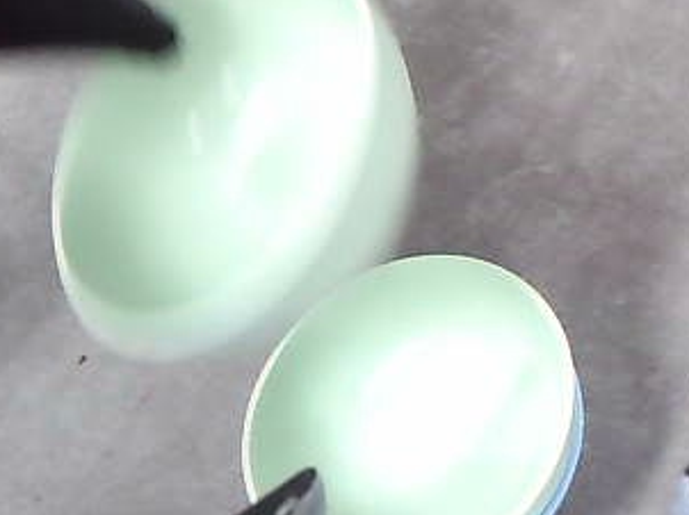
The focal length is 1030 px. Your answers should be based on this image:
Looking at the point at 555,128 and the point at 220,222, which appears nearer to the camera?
the point at 220,222

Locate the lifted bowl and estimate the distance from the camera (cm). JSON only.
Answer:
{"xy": [233, 144], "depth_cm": 47.9}

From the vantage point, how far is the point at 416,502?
425 mm

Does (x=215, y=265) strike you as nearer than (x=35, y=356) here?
Yes

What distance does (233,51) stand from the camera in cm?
47.0

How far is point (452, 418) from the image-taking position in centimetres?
44.2

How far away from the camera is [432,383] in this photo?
45.1cm

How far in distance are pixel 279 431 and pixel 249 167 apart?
0.12 metres

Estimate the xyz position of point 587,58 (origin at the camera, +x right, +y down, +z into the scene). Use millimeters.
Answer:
(130, -108, 544)

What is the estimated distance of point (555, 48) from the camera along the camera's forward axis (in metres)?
0.55

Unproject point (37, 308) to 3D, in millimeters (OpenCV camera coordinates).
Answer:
(-154, 27, 555)

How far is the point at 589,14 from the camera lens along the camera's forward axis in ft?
1.83

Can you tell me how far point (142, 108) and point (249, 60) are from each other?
0.05m

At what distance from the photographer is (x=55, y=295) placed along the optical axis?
556 mm

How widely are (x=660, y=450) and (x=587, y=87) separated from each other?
0.20 m

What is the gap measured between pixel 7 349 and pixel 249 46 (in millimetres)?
203

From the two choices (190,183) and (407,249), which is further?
(407,249)

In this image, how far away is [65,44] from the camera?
40.9 cm
